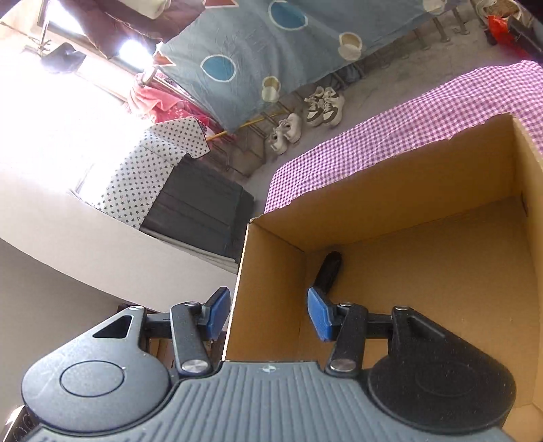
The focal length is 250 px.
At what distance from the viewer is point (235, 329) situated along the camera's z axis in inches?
9.78

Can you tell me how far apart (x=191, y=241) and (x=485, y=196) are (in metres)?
1.12

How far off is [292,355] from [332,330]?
23.7 cm

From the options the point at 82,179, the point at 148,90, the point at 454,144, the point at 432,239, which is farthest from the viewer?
the point at 148,90

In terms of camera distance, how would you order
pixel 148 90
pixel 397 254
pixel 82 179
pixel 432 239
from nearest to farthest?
pixel 432 239
pixel 397 254
pixel 82 179
pixel 148 90

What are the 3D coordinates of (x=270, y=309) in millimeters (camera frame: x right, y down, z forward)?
(0, 90, 285)

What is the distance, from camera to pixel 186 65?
4.049 ft

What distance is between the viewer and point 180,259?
99.4 cm

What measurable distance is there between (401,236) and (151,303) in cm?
89.1

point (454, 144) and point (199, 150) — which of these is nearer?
point (454, 144)

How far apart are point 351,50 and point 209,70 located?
81.9 cm

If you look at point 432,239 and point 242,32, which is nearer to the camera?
point 432,239

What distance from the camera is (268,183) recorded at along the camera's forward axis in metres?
1.45

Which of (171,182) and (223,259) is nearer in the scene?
(171,182)

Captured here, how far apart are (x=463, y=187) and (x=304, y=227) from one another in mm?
182

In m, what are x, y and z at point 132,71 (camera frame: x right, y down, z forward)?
(-1.088, -1.258, 1.490)

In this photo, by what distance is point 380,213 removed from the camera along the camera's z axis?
0.790 ft

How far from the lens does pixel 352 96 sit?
1206mm

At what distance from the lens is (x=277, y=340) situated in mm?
280

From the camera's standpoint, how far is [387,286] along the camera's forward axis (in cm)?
24.8

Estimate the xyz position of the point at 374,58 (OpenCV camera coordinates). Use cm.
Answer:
(57.3, -94.7, 106.8)

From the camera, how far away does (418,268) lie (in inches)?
8.97

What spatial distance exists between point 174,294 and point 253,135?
1.24 metres
